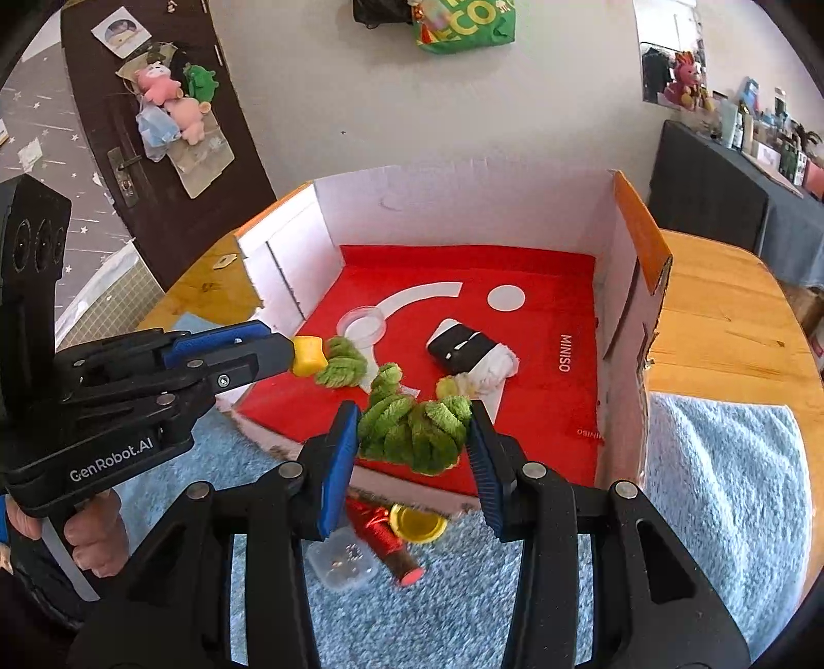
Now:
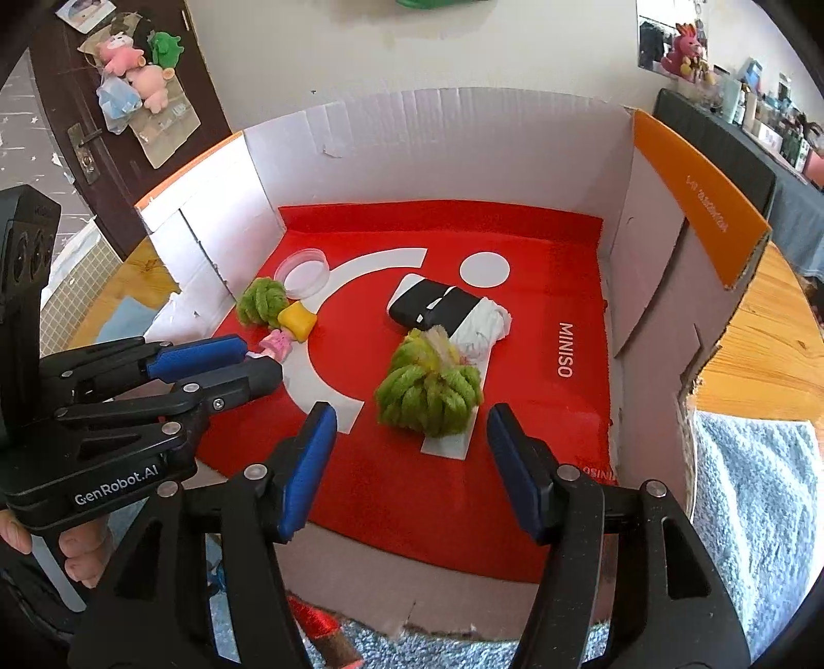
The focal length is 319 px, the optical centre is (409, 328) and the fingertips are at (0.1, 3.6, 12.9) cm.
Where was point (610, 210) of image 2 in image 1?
[600, 250]
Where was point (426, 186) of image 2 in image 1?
[461, 233]
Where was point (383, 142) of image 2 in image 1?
[428, 198]
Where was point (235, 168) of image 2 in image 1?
[306, 211]
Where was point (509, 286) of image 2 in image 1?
[524, 309]
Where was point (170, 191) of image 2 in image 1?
[260, 226]
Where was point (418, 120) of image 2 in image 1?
[456, 183]
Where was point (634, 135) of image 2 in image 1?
[615, 191]
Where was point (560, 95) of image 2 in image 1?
[560, 164]
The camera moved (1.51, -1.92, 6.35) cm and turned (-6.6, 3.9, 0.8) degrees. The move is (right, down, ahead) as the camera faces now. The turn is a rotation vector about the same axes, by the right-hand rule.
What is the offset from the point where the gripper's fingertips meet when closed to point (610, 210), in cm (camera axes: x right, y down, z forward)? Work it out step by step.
Same point in image 1: (600, 250)
Lens distortion: noticeable, but triangulation still works here
Corrected for the turn = (600, 250) rotated by (6.6, -3.9, -0.8) degrees = (576, 211)
Shift in x = 576 − 610 = -34 px
Pixels from centre = 576 − 409 = 167 px
Depth = (focal length × move right − pixels from centre × move ahead) / shift = (319 × 1.51 − 167 × 6.35) / (-34) = (481.69 − 1060.45) / (-34) = -578.76 / (-34) = 17.0 cm
Right of the camera ≈ 13.3 cm
Down from the camera ≈ -7.8 cm
From the fingertips = (right, down, depth) − fingertips = (13.3, -7.8, 17.0) − (0.1, 3.6, 12.9) = (13.2, -11.4, 4.1) cm
If I closed now, would that point be between the fingertips? no
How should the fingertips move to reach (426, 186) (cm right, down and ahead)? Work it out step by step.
Same point in image 1: (461, 233)
Lens distortion: too large to triangulate
Depth by eye ≈ 20.2 cm
Right of the camera ≈ 1.2 cm
Down from the camera ≈ -9.8 cm
From the fingertips = (right, down, depth) − fingertips = (1.2, -9.8, 20.2) − (0.1, 3.6, 12.9) = (1.1, -13.4, 7.3) cm
If I closed now, would that point be between the fingertips? no
